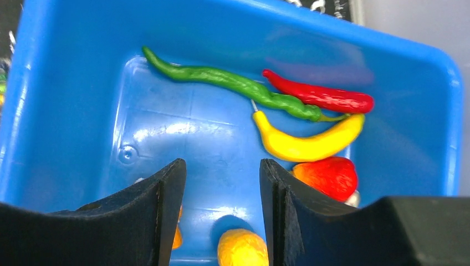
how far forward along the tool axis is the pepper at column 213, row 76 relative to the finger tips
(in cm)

Approx. 16.1 centimeters.

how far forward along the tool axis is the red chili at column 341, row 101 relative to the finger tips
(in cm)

Approx. 15.2 centimeters.

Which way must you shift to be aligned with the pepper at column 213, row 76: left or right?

Left.

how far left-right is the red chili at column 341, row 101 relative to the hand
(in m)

Right by 0.151 meters.

